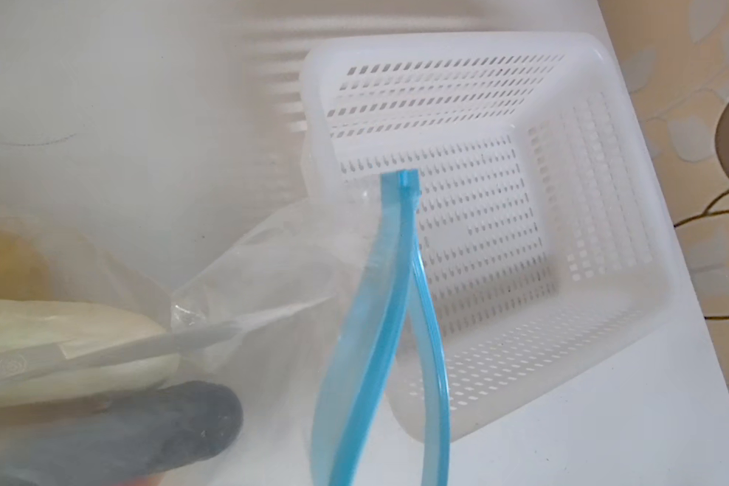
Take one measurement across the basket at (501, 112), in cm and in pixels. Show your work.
Actual size ≈ 27.9 cm
Opposite edges: (410, 35), (597, 362)
Apparent size = √((597 − 410)² + (362 − 35)²) = 377 px
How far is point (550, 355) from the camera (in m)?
0.39
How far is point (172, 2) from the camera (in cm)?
39.7
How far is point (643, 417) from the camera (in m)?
0.58
